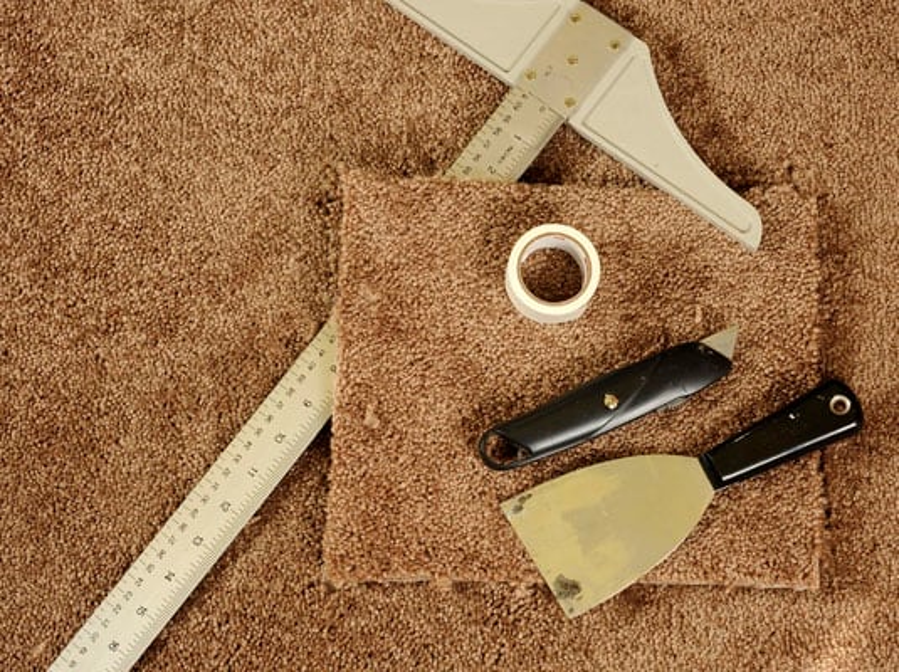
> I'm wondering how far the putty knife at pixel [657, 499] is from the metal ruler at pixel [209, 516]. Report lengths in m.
0.257 m
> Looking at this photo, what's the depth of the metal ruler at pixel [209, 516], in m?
0.812 m
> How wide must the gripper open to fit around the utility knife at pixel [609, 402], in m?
0.029 m
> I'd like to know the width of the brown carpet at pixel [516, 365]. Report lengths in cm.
27.9 cm
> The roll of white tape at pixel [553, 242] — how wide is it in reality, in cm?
5.6 cm
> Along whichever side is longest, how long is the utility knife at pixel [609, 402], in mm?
154 mm
